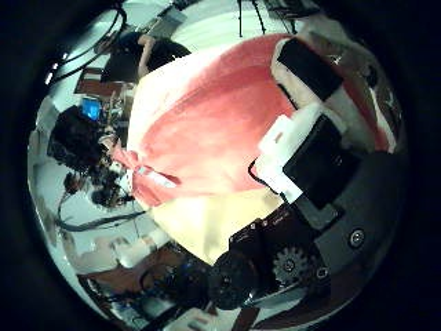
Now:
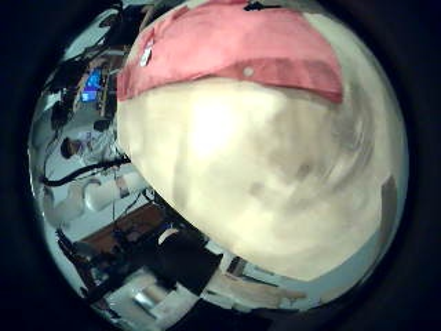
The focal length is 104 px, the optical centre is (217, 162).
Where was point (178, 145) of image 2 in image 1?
[214, 232]
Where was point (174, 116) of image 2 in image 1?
[209, 214]
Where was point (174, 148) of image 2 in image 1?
[209, 232]
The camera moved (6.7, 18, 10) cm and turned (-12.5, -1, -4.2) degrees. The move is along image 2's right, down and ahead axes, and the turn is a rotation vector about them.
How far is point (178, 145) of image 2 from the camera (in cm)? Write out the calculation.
Match in image 1: (214, 232)
Lens distortion: too large to triangulate
Estimated depth: about 21.6 cm
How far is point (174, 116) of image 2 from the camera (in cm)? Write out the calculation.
Match in image 1: (209, 214)
Lens distortion: too large to triangulate
Estimated depth: about 20.1 cm
